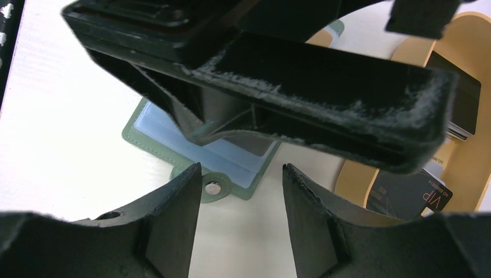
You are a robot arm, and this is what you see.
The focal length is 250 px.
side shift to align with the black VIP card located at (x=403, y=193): Right by 12.9 cm
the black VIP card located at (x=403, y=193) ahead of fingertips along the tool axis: 1.1 cm
